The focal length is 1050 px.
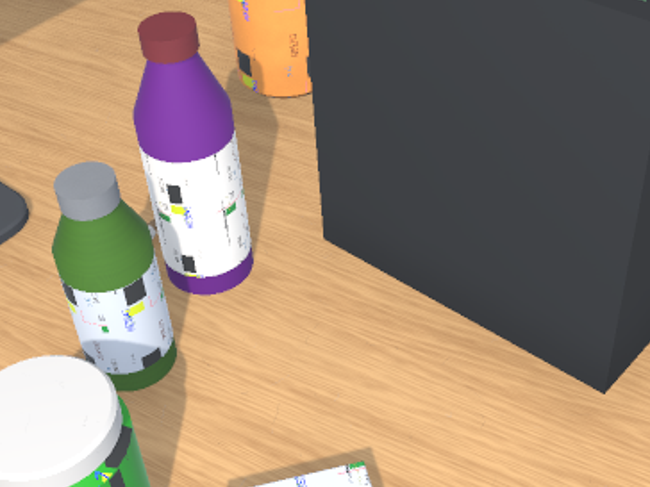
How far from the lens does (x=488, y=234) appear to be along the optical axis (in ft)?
1.80

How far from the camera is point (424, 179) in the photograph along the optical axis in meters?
0.56

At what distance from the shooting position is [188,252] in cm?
60.7

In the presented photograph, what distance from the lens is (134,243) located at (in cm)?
52.4

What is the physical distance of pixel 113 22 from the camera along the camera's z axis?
2.885 ft

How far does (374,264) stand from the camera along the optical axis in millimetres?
638

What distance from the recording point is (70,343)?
60.7 centimetres

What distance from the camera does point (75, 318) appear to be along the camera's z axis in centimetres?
55.0

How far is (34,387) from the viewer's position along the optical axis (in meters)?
0.46
